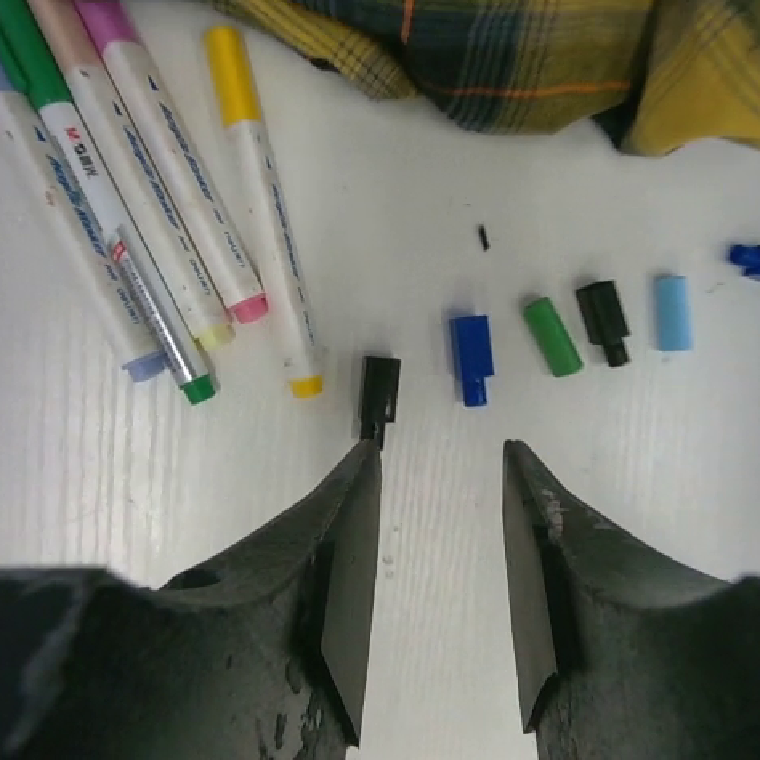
Does the small black cap near (x=598, y=299) lie closer than 80mm to the tips of the claw?
A. No B. Yes
A
gripper has to go right for the white pen near (x=47, y=178)?
A. Yes B. No
B
